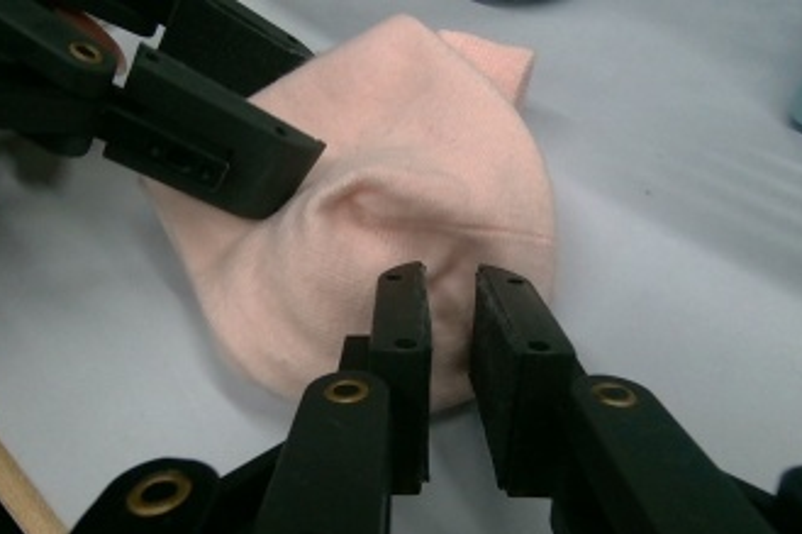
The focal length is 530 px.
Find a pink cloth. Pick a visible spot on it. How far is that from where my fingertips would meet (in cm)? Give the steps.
Where the fingertips would meet: at (447, 323), depth ~ 11.2 cm
Pink cloth: at (427, 188), depth ~ 9.4 cm
Forward = object depth - fingertip depth = 9.4 - 11.2 = -1.8 cm
Right of the fingertips ~ -0.5 cm
Down from the fingertips ~ -2.5 cm
Distance = sqrt(forward**2 + right**2 + down**2) = sqrt((-1.8)**2 + (-0.5)**2 + (-2.5)**2) = 3.1 cm
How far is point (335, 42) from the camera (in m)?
0.18
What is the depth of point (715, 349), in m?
0.11
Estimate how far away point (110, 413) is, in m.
0.12
